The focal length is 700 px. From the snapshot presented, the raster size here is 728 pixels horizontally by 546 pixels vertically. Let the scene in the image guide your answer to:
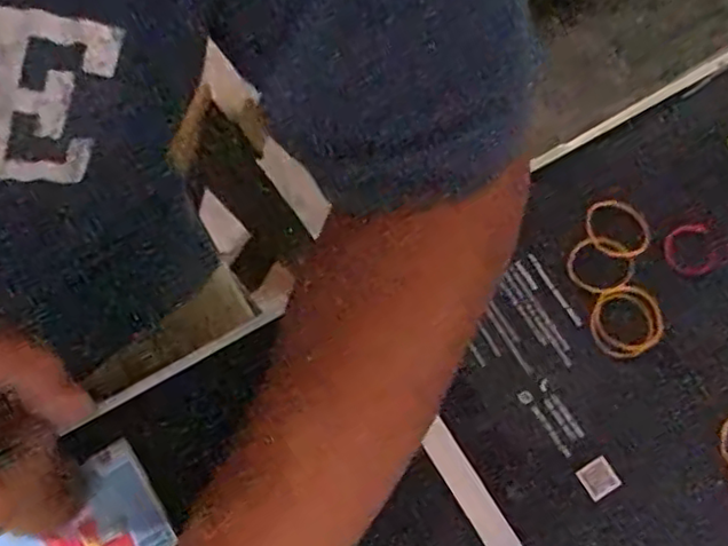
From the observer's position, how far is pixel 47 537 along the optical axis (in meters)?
0.319

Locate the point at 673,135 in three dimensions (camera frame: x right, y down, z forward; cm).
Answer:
(17.5, -7.6, 38.9)

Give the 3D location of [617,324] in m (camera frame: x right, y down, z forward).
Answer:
(0.131, 0.027, 0.346)

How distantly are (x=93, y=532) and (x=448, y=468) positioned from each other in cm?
16.4

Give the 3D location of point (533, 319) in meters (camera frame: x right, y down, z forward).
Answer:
(0.089, 0.025, 0.355)

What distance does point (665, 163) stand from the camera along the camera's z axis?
0.386m

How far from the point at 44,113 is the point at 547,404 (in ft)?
0.797

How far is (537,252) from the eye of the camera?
367 millimetres

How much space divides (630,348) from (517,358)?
0.185ft

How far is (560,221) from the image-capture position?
37.4 cm

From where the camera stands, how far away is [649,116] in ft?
1.290

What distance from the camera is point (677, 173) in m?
0.384

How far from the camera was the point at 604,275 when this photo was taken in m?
0.360

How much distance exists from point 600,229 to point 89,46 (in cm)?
25.3

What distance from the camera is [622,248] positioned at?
364 millimetres

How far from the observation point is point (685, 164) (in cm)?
38.7

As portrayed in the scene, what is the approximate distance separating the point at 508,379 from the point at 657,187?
14.1 cm
